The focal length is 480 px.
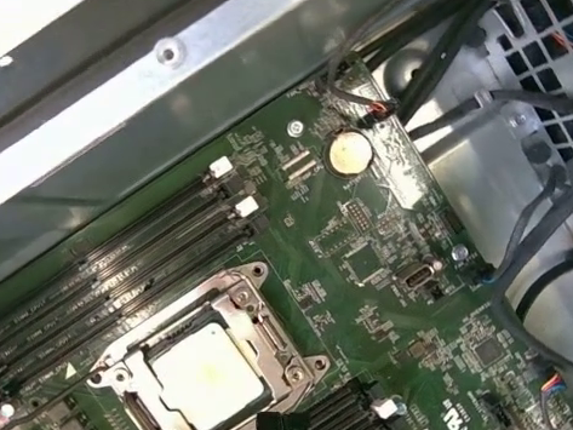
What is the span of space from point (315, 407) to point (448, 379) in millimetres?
70

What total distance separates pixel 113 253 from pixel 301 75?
0.389 feet

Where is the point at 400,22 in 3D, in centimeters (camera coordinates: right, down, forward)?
(5.6, -9.6, 25.1)

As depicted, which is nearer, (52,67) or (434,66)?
(52,67)

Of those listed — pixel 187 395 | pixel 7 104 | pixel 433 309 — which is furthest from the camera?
pixel 433 309

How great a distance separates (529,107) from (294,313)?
156 mm

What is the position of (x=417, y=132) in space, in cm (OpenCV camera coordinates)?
(6.6, -4.1, 25.2)

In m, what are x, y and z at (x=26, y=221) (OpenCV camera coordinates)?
(-0.084, 0.002, 0.149)

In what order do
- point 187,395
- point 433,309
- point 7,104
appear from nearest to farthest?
1. point 7,104
2. point 187,395
3. point 433,309

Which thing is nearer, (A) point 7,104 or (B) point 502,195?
(A) point 7,104

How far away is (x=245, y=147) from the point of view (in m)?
0.228

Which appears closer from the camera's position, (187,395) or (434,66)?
(187,395)

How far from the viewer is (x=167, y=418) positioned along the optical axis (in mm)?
219

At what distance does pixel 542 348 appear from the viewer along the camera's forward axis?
0.784ft

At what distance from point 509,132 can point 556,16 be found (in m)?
0.064

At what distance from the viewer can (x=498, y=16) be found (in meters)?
0.236

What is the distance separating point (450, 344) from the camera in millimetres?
243

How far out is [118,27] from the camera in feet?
0.249

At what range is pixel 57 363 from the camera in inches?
8.51

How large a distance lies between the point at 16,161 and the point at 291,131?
0.533ft

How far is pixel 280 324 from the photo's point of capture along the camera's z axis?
0.746 ft

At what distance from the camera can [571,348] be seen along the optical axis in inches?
10.44

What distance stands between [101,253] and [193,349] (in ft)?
0.204
